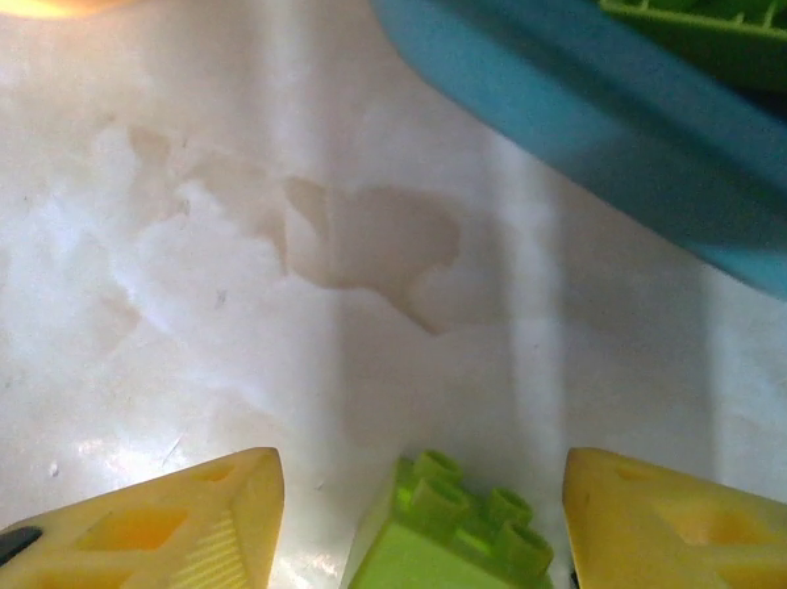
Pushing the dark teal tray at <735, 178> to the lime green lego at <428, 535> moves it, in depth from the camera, farther
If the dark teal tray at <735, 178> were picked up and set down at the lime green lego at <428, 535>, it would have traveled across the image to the left.
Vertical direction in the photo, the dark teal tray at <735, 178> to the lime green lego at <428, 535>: down.
